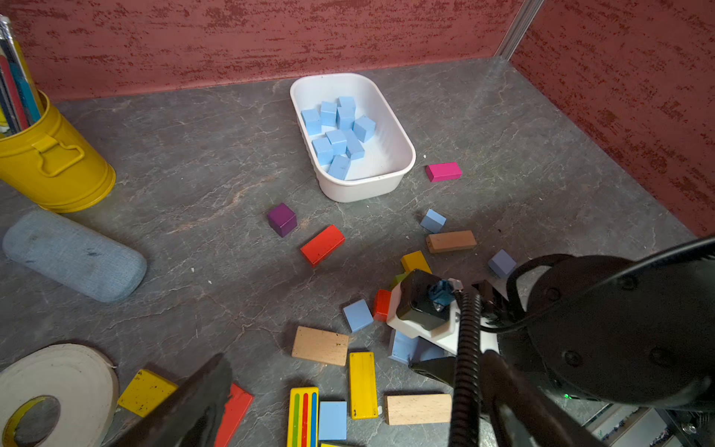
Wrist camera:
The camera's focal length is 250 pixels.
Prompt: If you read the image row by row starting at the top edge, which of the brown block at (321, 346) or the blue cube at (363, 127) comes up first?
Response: the blue cube

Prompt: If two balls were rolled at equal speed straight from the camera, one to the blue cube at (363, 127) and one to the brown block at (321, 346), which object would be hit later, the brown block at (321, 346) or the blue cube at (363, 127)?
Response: the blue cube

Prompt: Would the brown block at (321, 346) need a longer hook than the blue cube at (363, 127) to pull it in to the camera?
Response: no

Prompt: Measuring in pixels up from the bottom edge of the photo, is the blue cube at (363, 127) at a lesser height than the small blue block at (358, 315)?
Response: no

